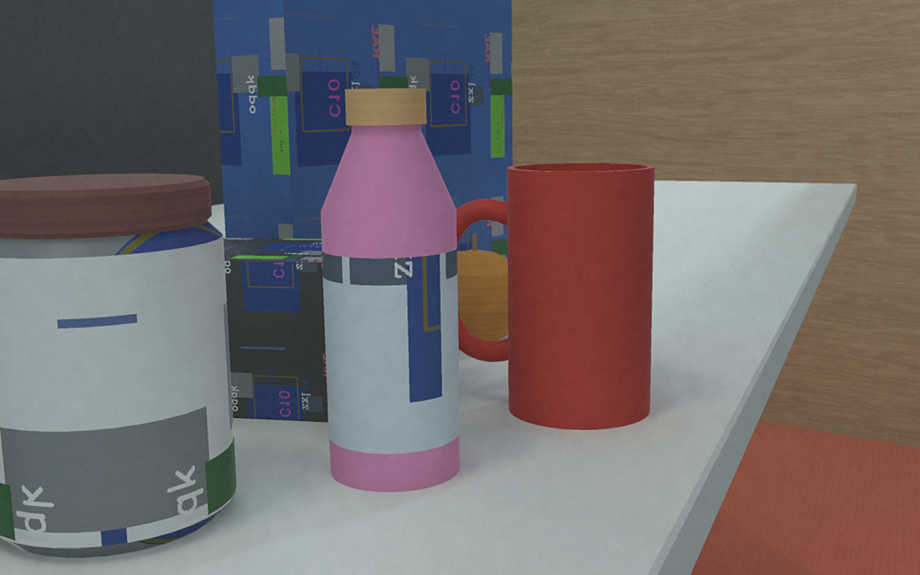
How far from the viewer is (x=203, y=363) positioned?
344 mm

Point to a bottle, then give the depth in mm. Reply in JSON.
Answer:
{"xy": [390, 302], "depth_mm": 375}

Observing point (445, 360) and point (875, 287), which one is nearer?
point (445, 360)

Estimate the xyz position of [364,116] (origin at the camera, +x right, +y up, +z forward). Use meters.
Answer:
(-0.034, 0.062, 0.375)

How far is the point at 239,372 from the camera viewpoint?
47.7cm

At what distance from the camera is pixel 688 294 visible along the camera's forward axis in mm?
772

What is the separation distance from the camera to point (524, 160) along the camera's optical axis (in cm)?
360.8

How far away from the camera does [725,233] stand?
44.05 inches

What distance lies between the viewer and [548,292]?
451 millimetres

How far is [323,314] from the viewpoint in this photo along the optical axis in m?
0.464

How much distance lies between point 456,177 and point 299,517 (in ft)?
1.081

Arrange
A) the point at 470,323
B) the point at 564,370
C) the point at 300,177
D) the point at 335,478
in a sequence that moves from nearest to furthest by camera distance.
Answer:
the point at 335,478 < the point at 564,370 < the point at 300,177 < the point at 470,323

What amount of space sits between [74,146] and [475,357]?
0.915 m

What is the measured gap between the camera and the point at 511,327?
0.475 m

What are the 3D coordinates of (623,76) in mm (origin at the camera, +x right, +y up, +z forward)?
(526, 678, 3340)

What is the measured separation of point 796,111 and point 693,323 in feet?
8.400

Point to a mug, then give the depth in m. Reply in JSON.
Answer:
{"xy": [574, 292], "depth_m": 0.447}

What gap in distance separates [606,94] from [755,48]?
0.511 m

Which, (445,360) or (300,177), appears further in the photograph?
(300,177)
